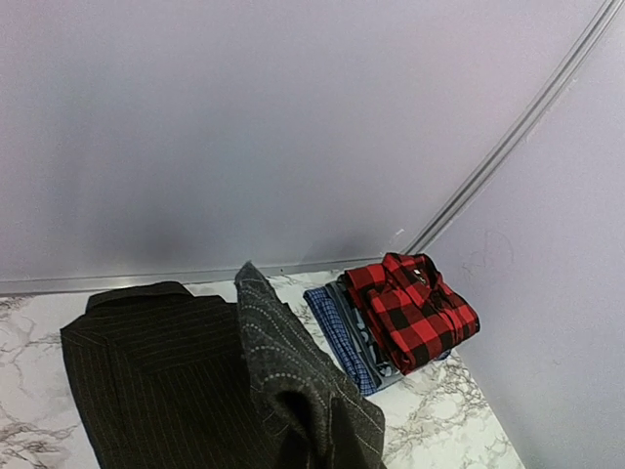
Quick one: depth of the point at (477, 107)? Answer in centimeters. 51.7
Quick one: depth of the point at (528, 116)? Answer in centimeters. 58.7
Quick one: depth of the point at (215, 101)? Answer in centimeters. 32.0
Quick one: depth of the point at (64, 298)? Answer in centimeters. 37.1
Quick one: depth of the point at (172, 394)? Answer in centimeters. 35.5
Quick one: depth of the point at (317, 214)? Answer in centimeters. 56.7
